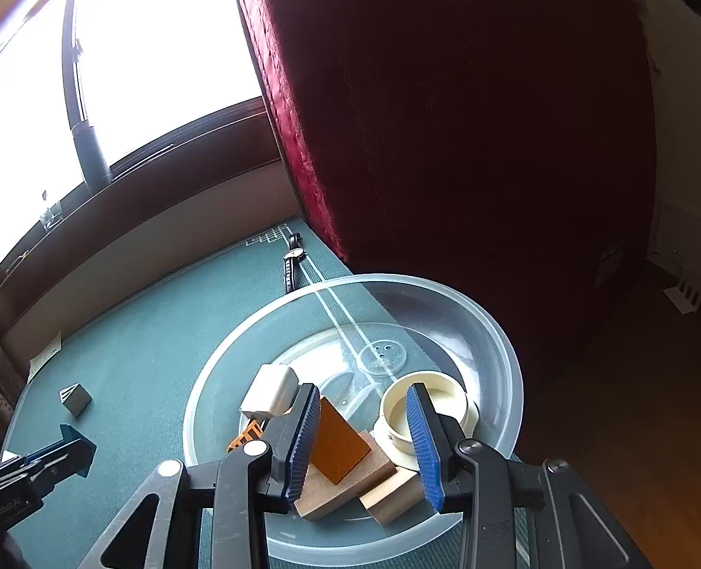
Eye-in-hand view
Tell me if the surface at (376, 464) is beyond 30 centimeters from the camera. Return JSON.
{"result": false}
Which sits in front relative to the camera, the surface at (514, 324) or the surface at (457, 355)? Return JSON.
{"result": "surface at (457, 355)"}
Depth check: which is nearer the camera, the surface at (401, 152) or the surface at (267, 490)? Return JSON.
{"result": "surface at (267, 490)"}
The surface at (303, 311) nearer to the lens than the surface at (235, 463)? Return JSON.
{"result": false}
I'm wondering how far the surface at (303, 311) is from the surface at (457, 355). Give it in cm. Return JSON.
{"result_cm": 15}
